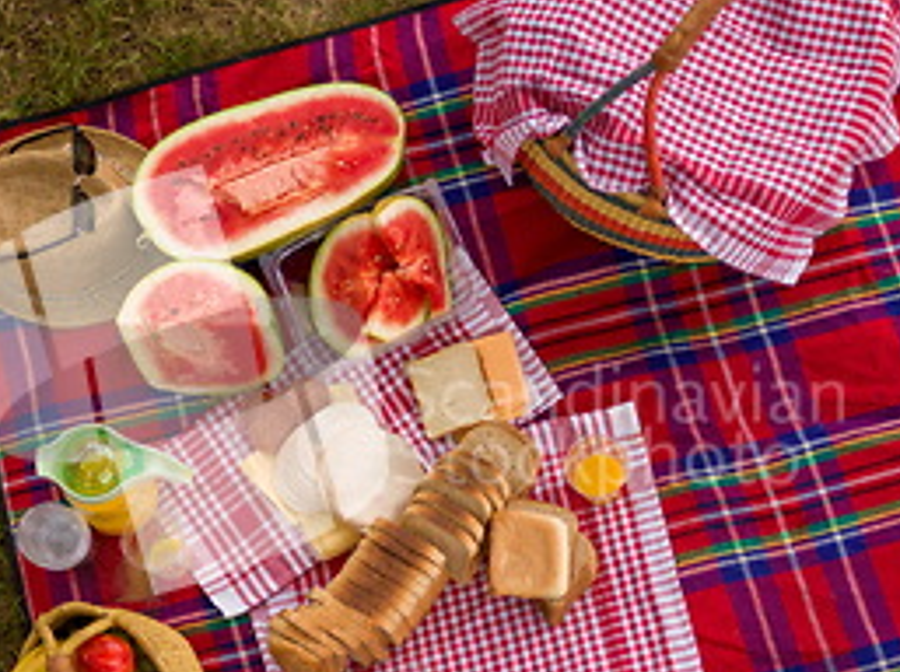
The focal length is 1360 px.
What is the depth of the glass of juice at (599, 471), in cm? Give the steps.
Edges: (596, 439), (596, 504)
Real size ≈ 16.4 cm
Apparent size = 504 − 439 = 65 px
Distance = focal length × real size / apparent size = 1360 × 16.4 / 65 = 343.1 cm
